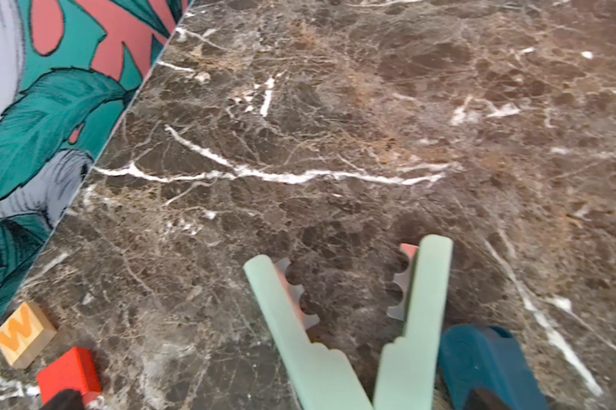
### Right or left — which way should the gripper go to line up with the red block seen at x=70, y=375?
left

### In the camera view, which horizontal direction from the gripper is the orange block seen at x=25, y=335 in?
left

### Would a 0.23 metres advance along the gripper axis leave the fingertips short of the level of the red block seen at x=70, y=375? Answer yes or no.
no

